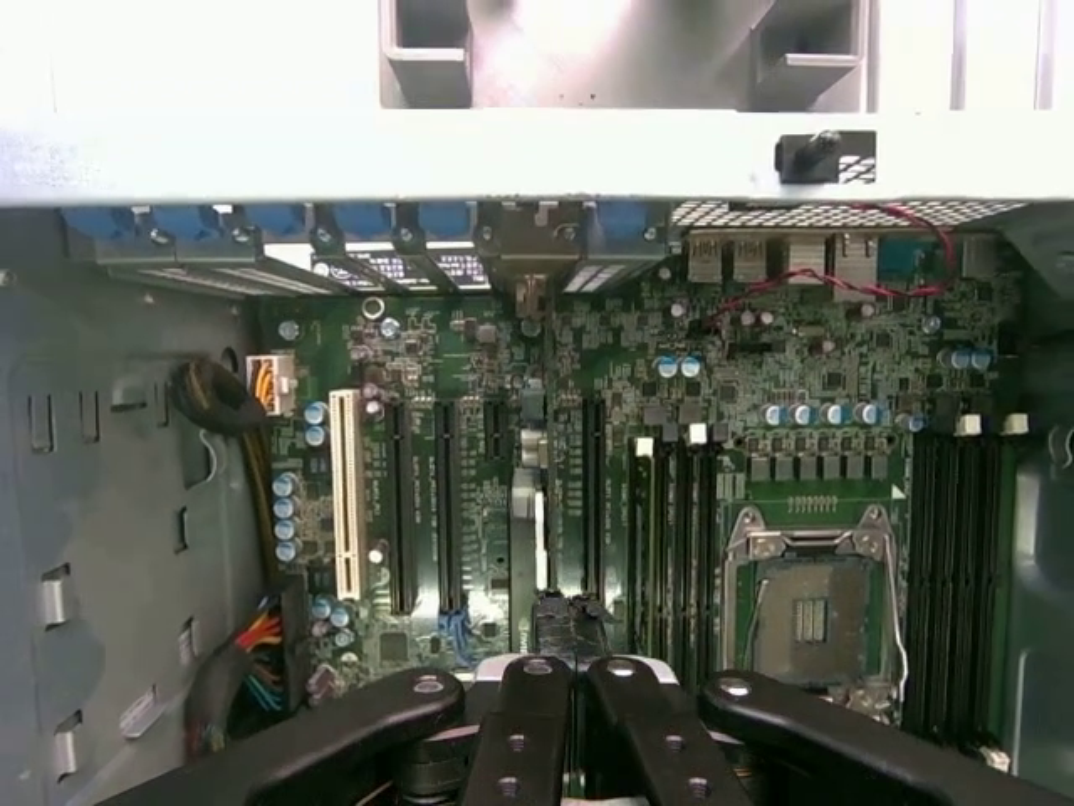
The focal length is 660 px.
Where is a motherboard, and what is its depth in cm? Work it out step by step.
Position in the image: (680, 445)
Endpoints: (272, 446), (976, 487)
Size in the image = √((976 − 272)² + (487 − 446)²) = 705 px
Physical size ≈ 30.1 cm
Depth = focal length × physical size ÷ size in the image = 660 × 30.1 ÷ 705 = 28.2 cm
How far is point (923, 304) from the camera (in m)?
0.279
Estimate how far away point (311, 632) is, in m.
0.276
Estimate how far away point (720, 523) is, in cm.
28.4
